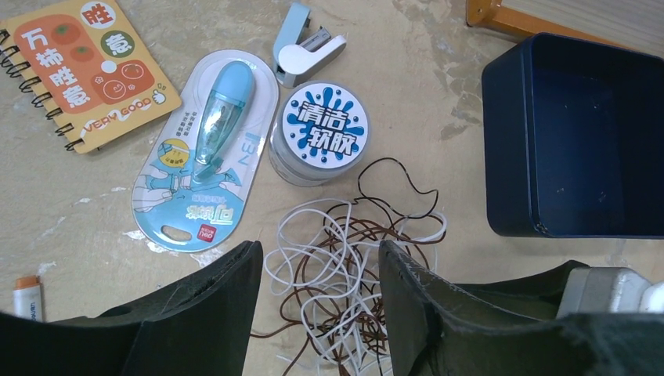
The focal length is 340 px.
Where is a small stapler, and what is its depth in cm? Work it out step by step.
Position in the image: (303, 58)
Opposite edges: (279, 33), (321, 68)
Size in pixels = sqrt((321 - 279)**2 + (68 - 33)**2) = 55 px
Physical size ~ 4.3 cm
Distance from the camera = focal length * physical size / size in pixels = 340 * 4.3 / 55 = 26.6 cm
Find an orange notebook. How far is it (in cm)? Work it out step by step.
Position in the image: (74, 51)
Opposite edges: (32, 103), (135, 32)
Size in pixels = sqrt((135 - 32)**2 + (103 - 32)**2) = 125 px
Physical size ~ 8.6 cm
Distance from the camera = focal length * physical size / size in pixels = 340 * 8.6 / 125 = 23.4 cm
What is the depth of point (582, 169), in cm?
36.9
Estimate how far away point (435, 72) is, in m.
0.334
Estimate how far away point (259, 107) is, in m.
0.279
